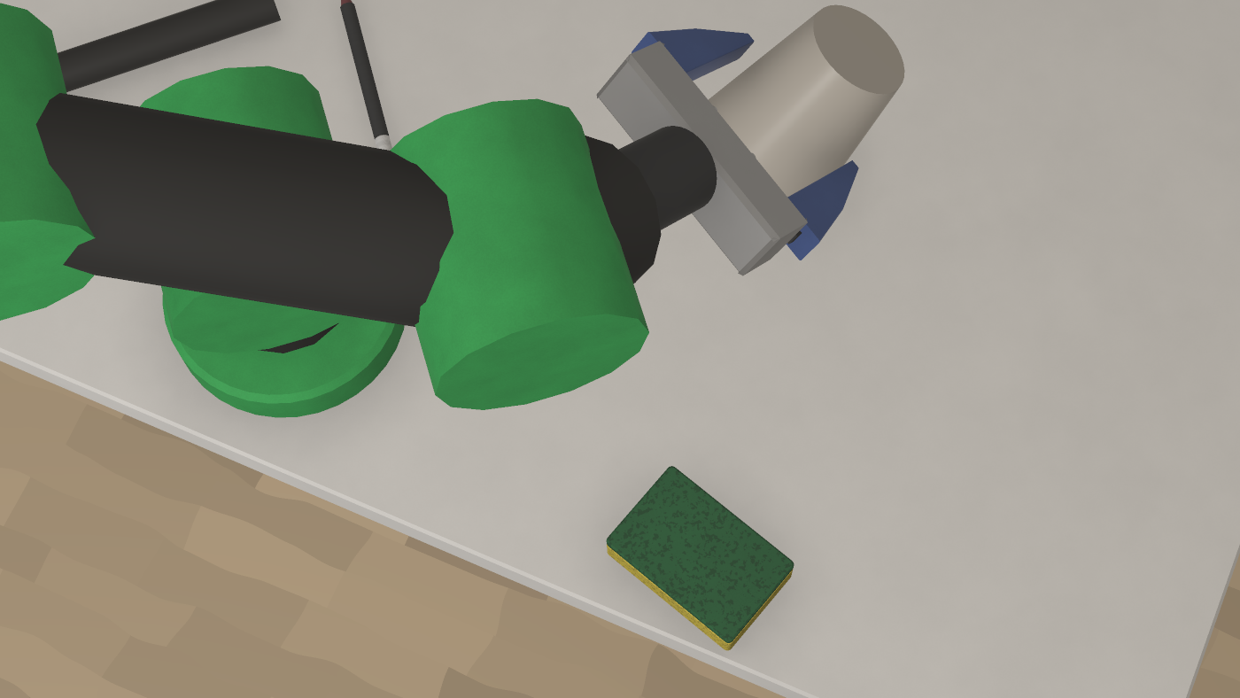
Query: Along its longest axis, how long is the sponge? No need to be exact. Reply in plain English.
Result: Probably 0.1 meters.
Query: Determine whether the sponge is narrower than 0.029 meters. Write 1 for yes and 0 for no.
Result: 0
